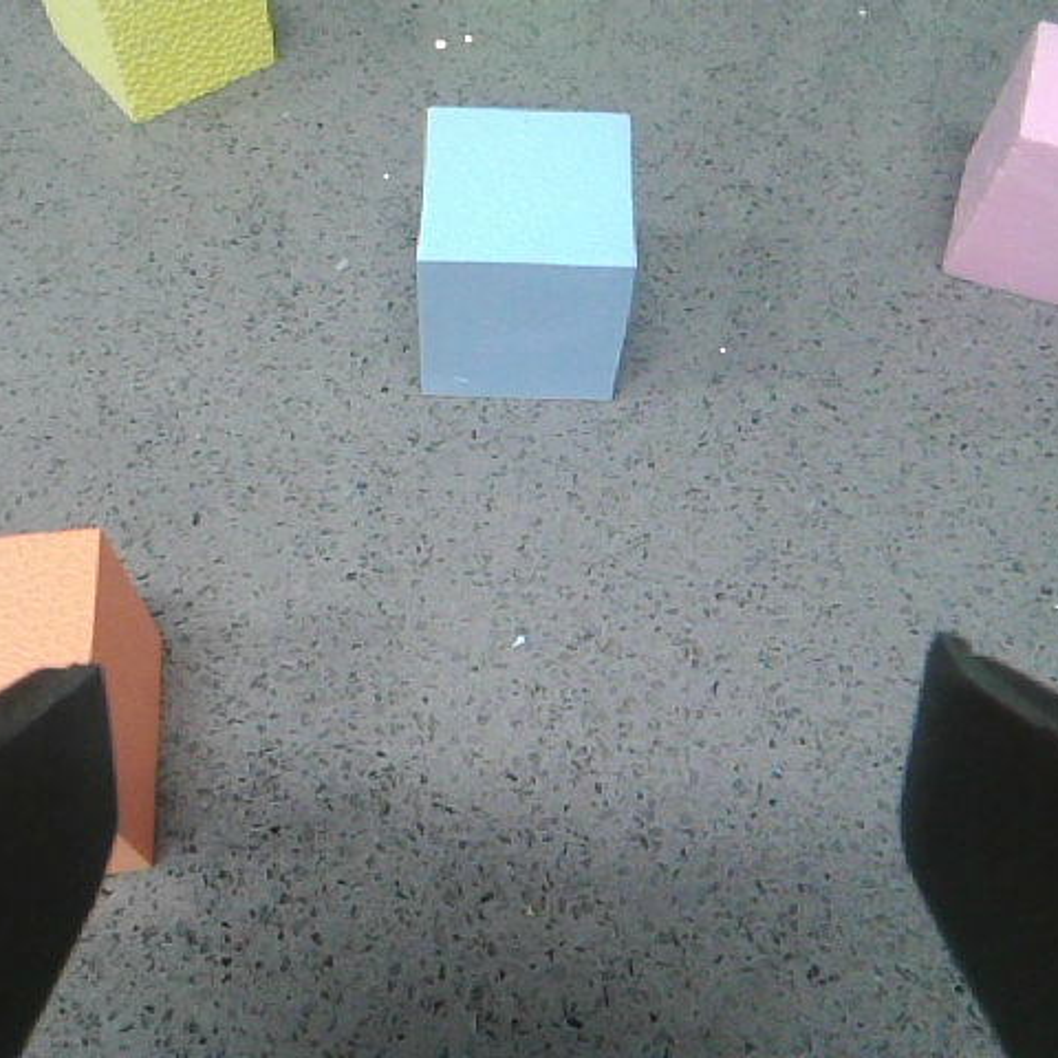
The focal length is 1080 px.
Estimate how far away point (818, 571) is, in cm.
30.8
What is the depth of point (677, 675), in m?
0.289
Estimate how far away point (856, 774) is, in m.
0.278
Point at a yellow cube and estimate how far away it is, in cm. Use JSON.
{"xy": [157, 54], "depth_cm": 37.8}
